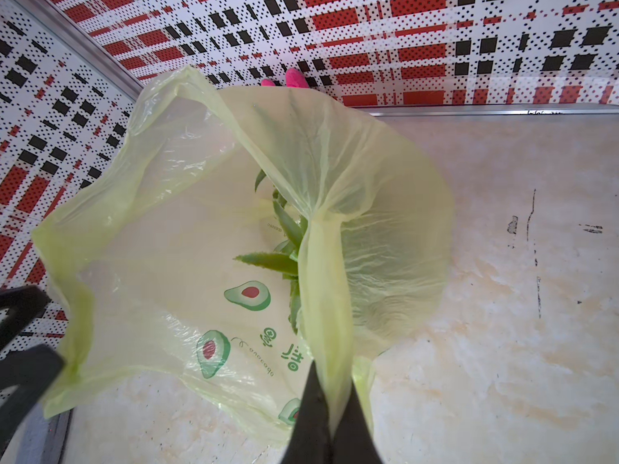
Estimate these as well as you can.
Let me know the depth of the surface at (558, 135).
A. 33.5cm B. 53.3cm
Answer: A
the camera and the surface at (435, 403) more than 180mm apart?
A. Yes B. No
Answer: A
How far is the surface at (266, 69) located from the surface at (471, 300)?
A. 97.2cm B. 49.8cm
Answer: B
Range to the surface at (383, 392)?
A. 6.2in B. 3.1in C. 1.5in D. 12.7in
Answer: D
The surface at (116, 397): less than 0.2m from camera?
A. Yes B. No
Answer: B
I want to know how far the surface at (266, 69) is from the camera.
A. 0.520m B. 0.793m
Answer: A
